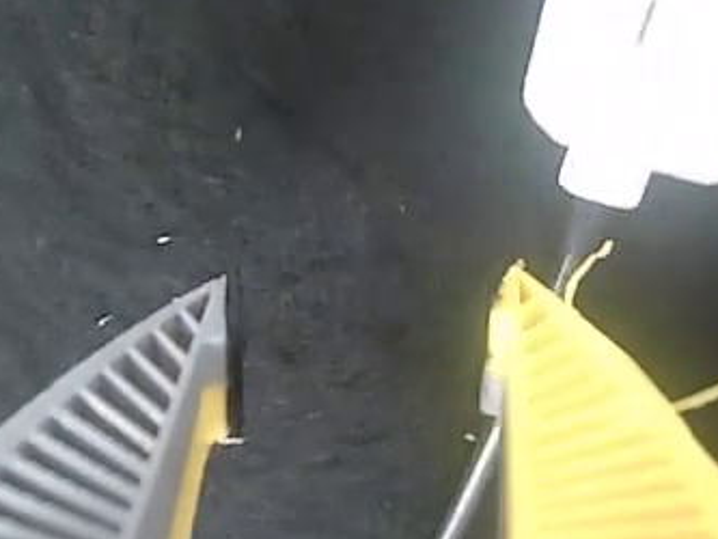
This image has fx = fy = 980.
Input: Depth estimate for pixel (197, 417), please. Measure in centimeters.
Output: about 10.8 centimeters
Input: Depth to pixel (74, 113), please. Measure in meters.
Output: about 0.142 meters
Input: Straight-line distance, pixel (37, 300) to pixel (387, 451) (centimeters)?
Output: about 6.0 centimeters
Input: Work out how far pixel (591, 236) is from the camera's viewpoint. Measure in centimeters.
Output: about 14.9 centimeters
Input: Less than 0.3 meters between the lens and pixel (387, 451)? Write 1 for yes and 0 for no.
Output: 1
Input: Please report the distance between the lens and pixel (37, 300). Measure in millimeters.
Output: about 152 millimeters
